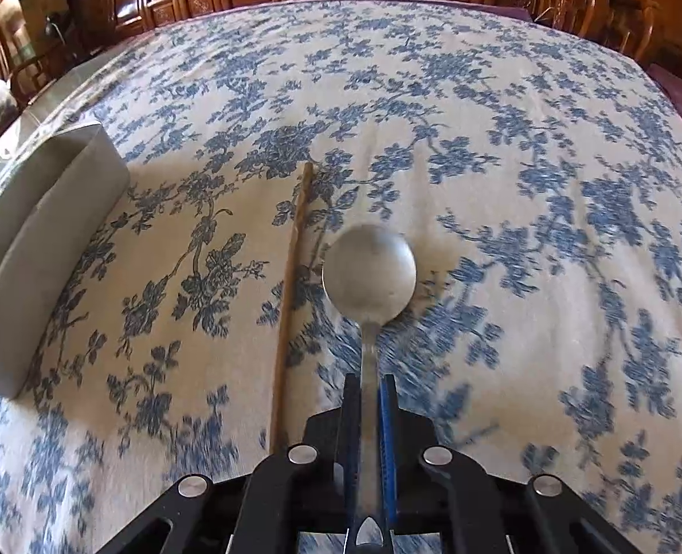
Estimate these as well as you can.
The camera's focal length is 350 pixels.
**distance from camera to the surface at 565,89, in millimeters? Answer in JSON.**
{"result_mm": 269}

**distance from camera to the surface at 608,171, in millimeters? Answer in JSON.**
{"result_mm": 199}

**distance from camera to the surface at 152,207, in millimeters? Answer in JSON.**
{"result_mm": 219}

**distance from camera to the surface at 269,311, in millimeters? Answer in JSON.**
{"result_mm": 164}

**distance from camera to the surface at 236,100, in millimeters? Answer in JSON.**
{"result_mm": 287}

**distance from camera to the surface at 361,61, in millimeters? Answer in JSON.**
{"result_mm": 307}

